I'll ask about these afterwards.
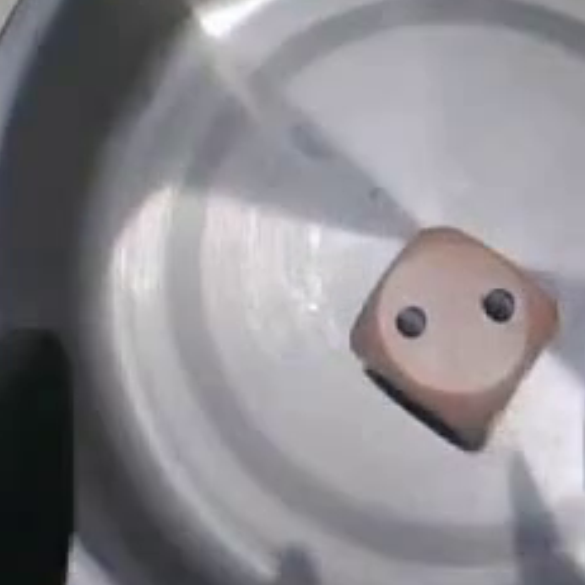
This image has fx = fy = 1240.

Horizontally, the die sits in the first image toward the right.
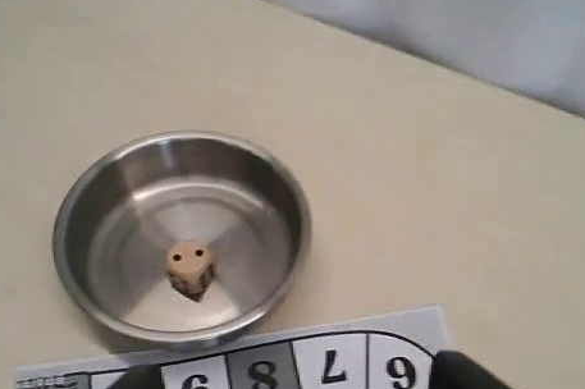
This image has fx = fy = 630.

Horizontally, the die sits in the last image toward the left.
